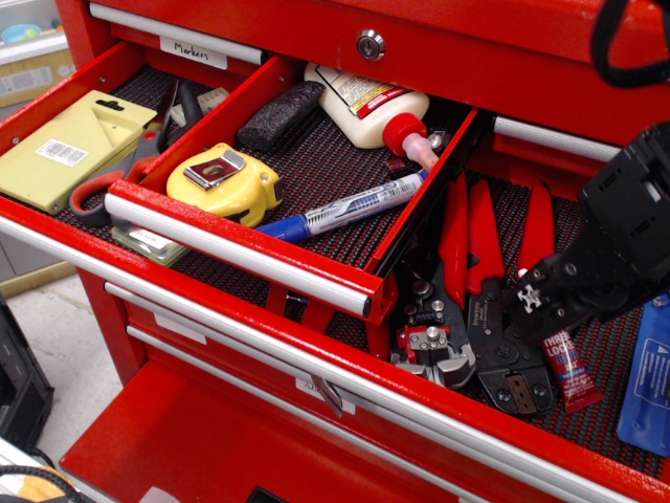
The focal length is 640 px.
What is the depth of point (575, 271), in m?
0.26
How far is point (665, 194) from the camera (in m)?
0.25
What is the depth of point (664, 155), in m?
0.25
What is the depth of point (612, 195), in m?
0.27
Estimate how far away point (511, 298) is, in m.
0.30
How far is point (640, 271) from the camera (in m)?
0.27
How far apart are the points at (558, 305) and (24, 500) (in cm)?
23.6
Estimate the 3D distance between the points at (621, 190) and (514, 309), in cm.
7.8
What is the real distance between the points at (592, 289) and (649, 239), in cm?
3.6
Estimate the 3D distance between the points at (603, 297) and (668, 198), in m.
0.10
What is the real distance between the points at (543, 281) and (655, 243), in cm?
4.6
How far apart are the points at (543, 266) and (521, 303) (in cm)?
3.6
